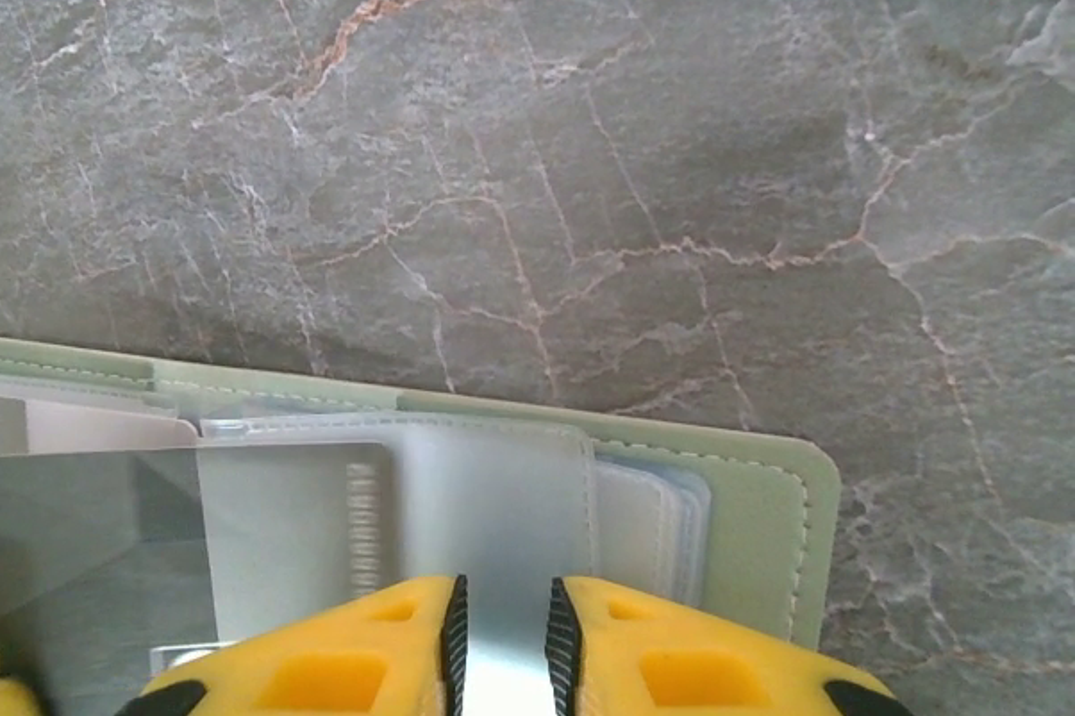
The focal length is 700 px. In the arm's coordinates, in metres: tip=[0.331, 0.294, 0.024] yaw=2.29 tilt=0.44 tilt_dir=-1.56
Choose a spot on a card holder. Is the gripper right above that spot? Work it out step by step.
Card holder: pixel (763, 518)
Spot straight below the gripper: (514, 603)
Error right in the picture ≈ 0.031 m
Error up in the picture ≈ 0.016 m
Picture right, in the arm's axes = (cos(yaw), sin(yaw)) = (cos(2.29), sin(2.29)) = (-0.659, 0.752)
Picture up, in the arm's axes = (-sin(yaw), cos(yaw)) = (-0.752, -0.659)
Move = error right · picture right + error up · picture up = 0.031 · (-0.659, 0.752) + 0.016 · (-0.752, -0.659) = (-0.032, 0.013) m
Target = tip + move = (0.331, 0.294) + (-0.032, 0.013) = (0.299, 0.307) m
Length of the move = √((-0.032)² + 0.013²) = 0.035 m
Lined up (within 0.02 m)? 0.035 ≥ 0.02, so no
